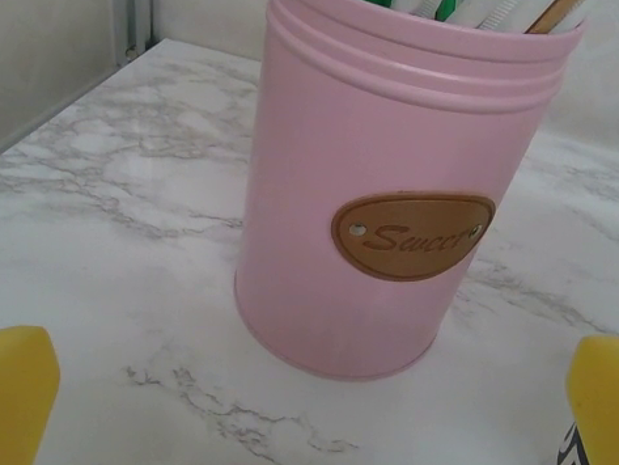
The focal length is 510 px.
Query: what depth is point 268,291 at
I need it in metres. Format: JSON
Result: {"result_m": 0.213}
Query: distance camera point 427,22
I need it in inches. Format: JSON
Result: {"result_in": 4.9}
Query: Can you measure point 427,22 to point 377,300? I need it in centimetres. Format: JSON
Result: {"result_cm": 10.3}
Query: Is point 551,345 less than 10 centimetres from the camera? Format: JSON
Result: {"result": false}
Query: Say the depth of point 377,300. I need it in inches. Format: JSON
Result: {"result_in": 7.6}
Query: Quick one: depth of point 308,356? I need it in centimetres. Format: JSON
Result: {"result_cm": 22.1}
